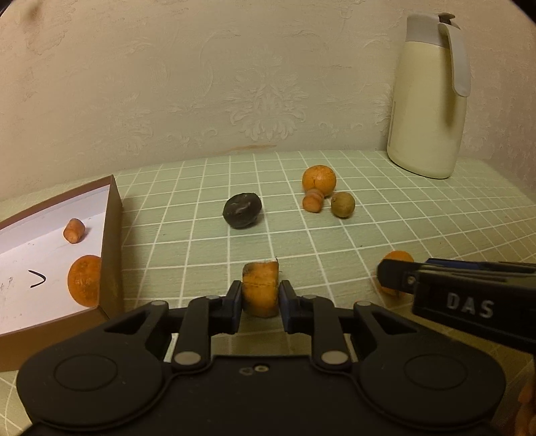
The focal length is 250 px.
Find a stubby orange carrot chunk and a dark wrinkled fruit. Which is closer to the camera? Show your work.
Stubby orange carrot chunk: at (260, 290), depth ≈ 13.7 cm
Dark wrinkled fruit: at (241, 211), depth ≈ 22.8 cm
Compare the depths: 13.7 < 22.8
Answer: stubby orange carrot chunk
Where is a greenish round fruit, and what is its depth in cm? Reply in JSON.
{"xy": [342, 204], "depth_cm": 23.6}
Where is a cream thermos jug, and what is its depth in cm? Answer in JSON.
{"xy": [428, 100], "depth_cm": 26.3}
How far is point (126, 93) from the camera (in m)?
0.326
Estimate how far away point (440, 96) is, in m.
0.247
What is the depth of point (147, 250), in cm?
22.1
